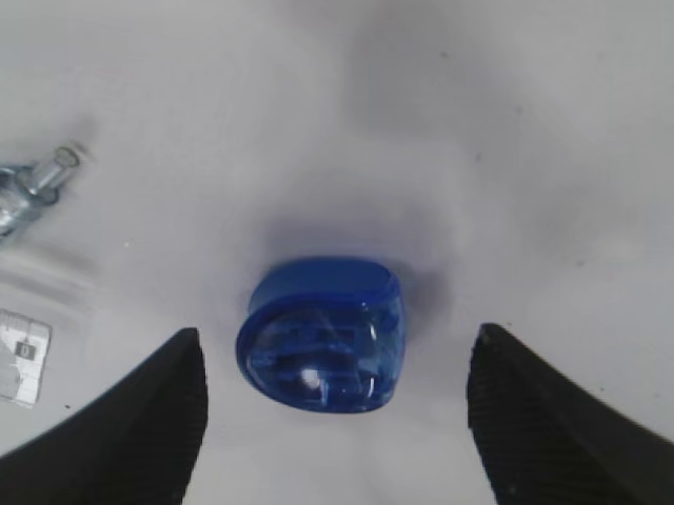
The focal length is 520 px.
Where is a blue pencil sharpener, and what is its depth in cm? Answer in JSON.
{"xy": [321, 339], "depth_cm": 12.2}
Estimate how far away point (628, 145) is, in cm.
11.4
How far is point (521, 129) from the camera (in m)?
0.114
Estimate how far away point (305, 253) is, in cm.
13.1
